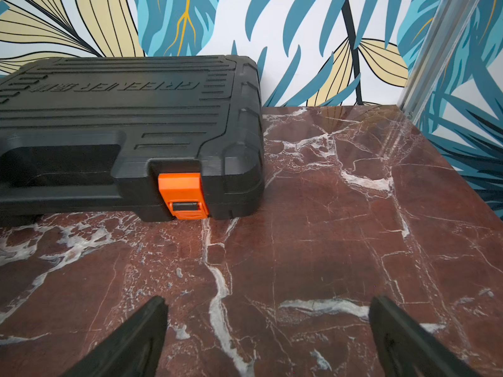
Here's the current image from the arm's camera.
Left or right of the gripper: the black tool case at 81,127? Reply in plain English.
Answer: Relative to the gripper, the black tool case at 81,127 is on the left.
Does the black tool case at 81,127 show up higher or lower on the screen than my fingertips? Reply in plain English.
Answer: In the camera image, the black tool case at 81,127 appears higher than the fingertips.
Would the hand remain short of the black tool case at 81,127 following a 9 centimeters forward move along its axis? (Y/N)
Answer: Y
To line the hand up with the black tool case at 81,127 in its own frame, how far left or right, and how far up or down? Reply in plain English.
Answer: To line the gripper up with the black tool case at 81,127 in its own frame, it should move 18.9 centimeters left and 4.1 centimeters up.
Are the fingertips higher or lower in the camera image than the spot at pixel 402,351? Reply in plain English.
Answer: In the camera image, the fingertips appear higher than the spot at pixel 402,351.
